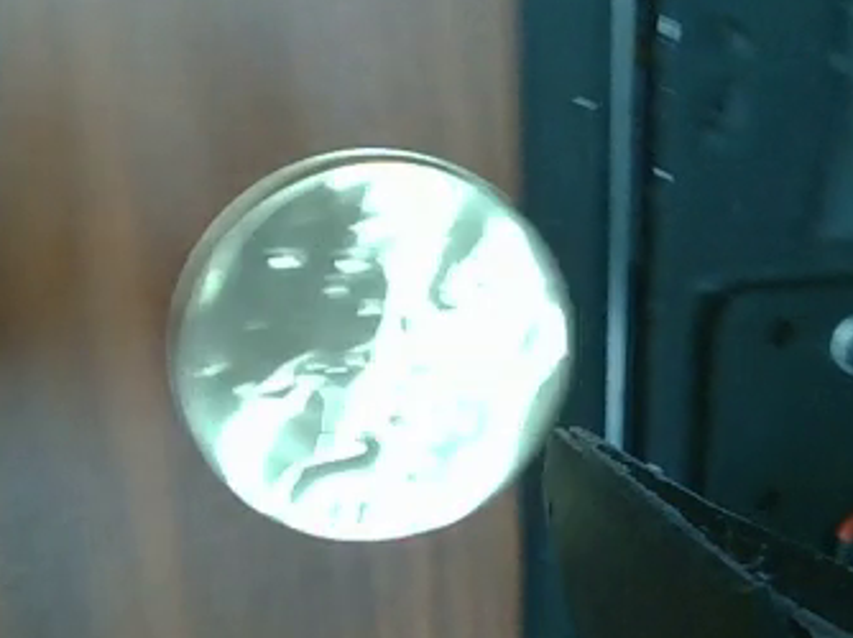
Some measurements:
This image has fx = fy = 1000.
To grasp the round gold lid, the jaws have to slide right.
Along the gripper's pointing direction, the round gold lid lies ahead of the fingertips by 1.9 in.
